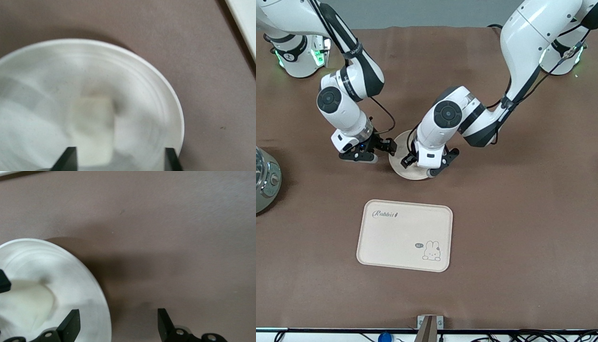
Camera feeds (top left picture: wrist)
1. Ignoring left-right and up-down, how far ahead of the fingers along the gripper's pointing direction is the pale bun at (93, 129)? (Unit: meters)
The pale bun at (93, 129): 0.023m.
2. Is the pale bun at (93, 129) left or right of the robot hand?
Left!
